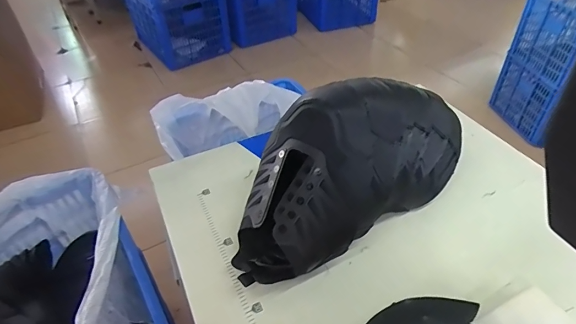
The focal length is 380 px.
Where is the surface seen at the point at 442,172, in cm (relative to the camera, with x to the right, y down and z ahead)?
(20.3, 1.3, 49.5)

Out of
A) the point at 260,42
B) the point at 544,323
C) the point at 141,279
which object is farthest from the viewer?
the point at 260,42

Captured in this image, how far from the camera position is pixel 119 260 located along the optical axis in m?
0.77

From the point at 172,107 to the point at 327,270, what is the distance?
2.204 feet

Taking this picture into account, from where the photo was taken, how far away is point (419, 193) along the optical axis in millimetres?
480

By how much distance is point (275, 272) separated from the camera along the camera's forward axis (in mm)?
412

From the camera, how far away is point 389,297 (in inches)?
16.58

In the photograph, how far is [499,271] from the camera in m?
0.44

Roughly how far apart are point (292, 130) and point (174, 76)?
7.298ft

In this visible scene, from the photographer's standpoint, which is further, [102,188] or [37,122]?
[37,122]

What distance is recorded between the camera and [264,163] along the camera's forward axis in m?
0.45

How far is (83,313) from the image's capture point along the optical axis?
53.9cm

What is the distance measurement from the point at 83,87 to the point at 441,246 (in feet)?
7.74

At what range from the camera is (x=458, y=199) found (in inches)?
20.57

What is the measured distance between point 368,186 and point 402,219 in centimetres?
13.6

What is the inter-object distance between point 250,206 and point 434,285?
231 millimetres

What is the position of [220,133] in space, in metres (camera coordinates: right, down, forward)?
(-0.189, -0.080, 1.057)

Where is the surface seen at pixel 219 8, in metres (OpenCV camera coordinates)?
(-0.419, -0.938, 2.305)

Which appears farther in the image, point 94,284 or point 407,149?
point 94,284

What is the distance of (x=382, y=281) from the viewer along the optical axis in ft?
1.43

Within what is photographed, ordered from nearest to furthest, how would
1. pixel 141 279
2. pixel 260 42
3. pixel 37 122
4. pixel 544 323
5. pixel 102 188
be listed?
pixel 544 323 < pixel 141 279 < pixel 102 188 < pixel 37 122 < pixel 260 42

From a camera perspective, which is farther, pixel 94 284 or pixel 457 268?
pixel 94 284

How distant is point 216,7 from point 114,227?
6.215ft
